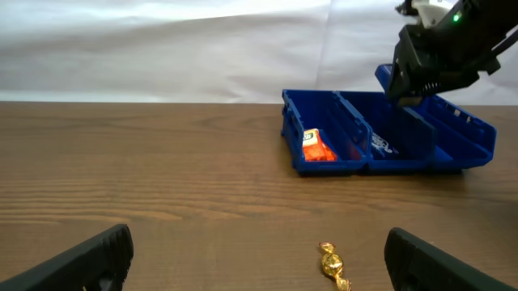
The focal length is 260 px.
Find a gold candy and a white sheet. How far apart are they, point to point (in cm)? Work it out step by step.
Gold candy: pixel (332, 259), depth ~ 26.3 cm
White sheet: pixel (110, 51), depth ~ 51.9 cm
Difference in the image plane ~ 47.5 cm
Depth difference = 51.9 - 26.3 = 25.6 cm
Distance = sqrt(difference in the image plane**2 + depth difference**2) = sqrt(47.5**2 + 25.6**2) = 54.0 cm
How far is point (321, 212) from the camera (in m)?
0.331
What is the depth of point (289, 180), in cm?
38.1
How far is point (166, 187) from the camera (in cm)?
35.3
